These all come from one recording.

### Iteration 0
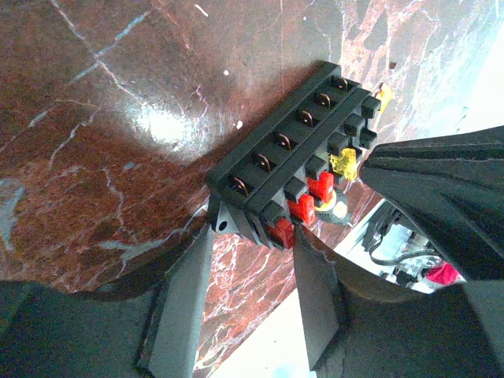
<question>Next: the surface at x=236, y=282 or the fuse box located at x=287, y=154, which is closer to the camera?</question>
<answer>the fuse box located at x=287, y=154</answer>

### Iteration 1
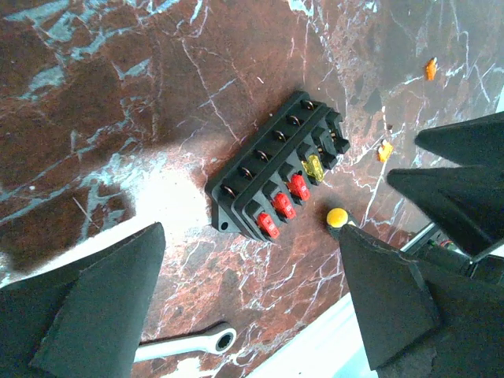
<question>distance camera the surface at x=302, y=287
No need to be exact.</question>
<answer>~29 centimetres</answer>
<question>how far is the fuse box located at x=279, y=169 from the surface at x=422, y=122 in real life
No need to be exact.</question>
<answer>~26 centimetres</answer>
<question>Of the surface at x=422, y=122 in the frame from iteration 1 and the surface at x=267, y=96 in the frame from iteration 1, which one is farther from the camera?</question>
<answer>the surface at x=422, y=122 in the frame from iteration 1</answer>
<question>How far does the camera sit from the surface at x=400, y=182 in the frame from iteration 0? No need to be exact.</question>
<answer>~13 centimetres</answer>
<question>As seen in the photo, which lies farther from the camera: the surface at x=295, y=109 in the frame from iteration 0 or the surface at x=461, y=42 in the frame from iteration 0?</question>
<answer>the surface at x=461, y=42 in the frame from iteration 0</answer>
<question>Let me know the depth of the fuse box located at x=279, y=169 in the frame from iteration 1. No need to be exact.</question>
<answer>~18 centimetres</answer>
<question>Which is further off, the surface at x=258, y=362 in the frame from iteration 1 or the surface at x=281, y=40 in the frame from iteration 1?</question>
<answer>the surface at x=258, y=362 in the frame from iteration 1</answer>
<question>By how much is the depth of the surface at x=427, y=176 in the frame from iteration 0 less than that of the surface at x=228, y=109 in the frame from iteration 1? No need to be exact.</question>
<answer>6 centimetres</answer>
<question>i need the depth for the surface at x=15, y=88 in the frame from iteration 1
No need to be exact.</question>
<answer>~11 centimetres</answer>
